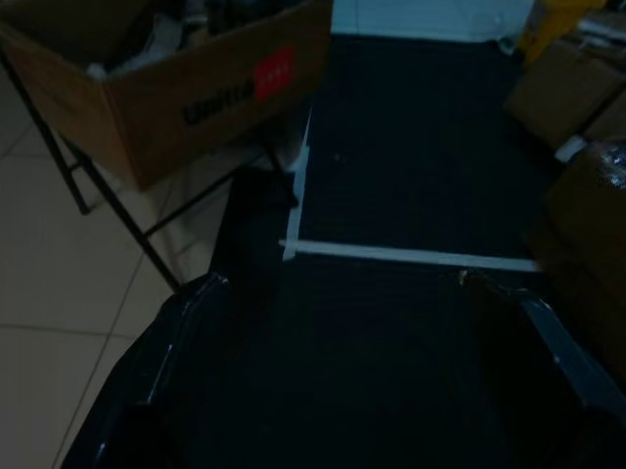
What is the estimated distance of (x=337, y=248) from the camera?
40.78 inches

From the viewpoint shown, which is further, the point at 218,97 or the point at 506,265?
the point at 506,265

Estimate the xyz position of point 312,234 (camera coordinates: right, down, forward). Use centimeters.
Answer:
(-1.3, 0.0, 106.5)

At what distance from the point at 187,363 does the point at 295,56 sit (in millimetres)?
717

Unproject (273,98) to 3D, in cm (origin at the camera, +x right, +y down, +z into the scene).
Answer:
(-7.9, -24.3, 72.1)

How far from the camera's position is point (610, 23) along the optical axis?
1.09m

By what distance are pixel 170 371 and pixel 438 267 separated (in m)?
0.99

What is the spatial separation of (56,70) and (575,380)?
621 mm

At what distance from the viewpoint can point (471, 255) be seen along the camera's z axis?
103.3cm

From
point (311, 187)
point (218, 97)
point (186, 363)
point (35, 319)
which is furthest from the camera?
point (311, 187)

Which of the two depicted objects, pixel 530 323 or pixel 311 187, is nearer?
pixel 530 323

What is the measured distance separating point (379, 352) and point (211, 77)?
2.032 feet

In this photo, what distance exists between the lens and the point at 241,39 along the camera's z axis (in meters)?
0.59

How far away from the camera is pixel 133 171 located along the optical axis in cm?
56.8

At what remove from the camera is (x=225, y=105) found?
0.64 metres

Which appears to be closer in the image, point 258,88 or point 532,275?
point 258,88

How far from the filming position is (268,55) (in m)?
0.65

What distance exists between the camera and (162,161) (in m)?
0.60

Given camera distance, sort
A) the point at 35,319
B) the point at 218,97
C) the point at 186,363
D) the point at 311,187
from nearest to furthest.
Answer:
the point at 186,363
the point at 218,97
the point at 35,319
the point at 311,187

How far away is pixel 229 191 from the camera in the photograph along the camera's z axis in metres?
1.16

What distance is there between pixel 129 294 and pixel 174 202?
29.9cm

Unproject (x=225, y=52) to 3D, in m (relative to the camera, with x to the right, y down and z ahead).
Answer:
(-0.132, -0.262, 0.578)

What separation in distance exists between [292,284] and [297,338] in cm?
13.8
